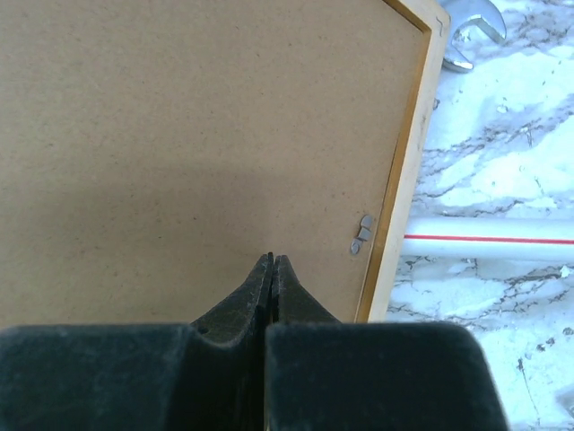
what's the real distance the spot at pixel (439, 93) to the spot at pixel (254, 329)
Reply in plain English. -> 212 mm or so.
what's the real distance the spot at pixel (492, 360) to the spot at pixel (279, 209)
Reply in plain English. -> 179 mm or so.
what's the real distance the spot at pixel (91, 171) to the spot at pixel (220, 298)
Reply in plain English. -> 73 mm or so.
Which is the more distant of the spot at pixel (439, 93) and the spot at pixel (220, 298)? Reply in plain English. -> Farther: the spot at pixel (439, 93)
